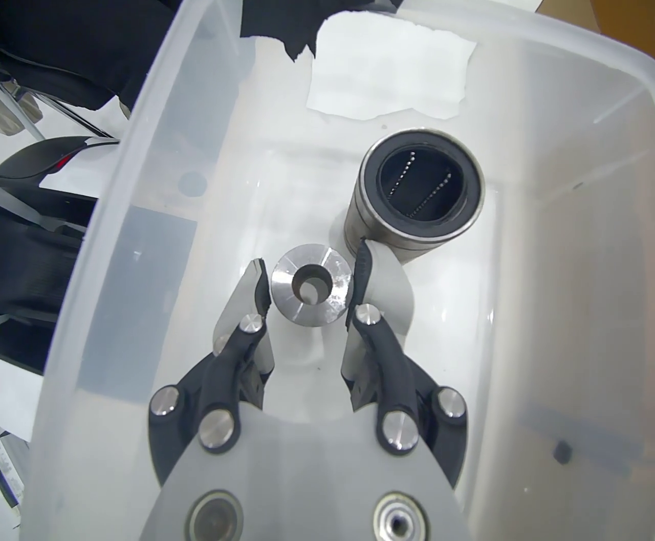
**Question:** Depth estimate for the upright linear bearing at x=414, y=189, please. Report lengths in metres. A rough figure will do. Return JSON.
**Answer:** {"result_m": 0.13}

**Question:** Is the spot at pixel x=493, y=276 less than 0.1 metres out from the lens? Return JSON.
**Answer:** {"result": false}

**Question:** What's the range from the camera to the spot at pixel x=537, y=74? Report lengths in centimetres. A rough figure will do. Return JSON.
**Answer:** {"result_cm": 9}

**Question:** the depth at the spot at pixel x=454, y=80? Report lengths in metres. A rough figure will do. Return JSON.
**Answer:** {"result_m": 0.11}

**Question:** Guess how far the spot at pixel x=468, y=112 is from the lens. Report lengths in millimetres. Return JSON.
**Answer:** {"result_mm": 120}

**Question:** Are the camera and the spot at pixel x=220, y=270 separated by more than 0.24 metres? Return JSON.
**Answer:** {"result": false}

